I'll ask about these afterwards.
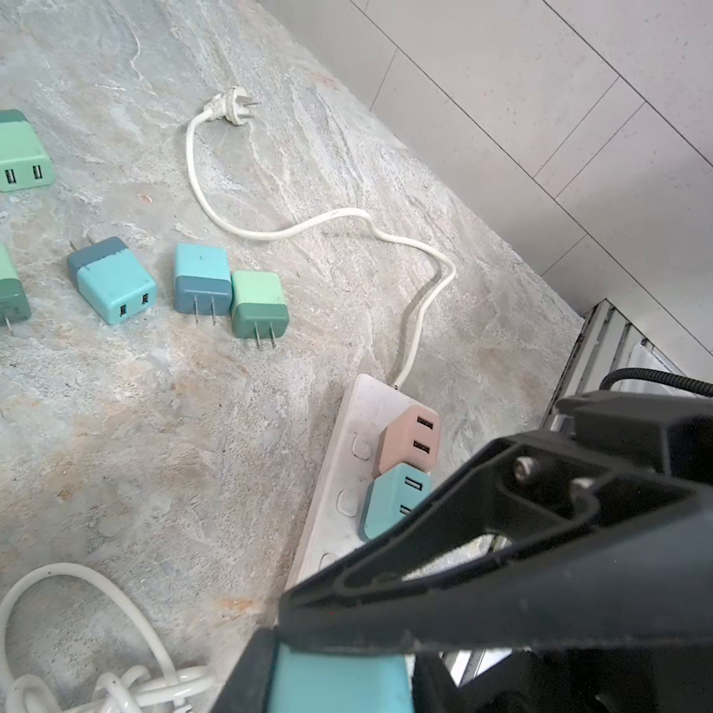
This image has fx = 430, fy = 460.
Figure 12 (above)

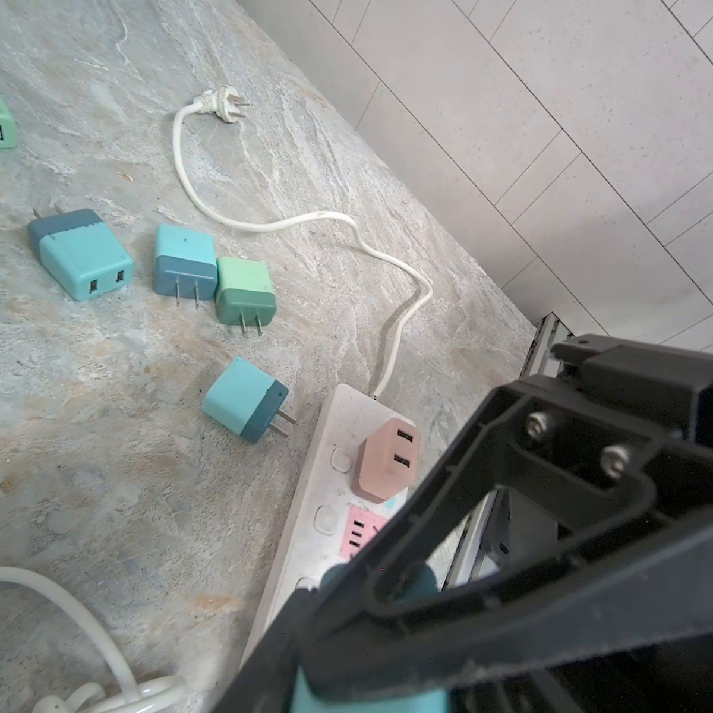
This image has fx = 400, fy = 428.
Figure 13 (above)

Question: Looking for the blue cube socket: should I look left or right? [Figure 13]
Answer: left

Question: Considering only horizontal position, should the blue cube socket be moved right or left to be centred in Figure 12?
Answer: right

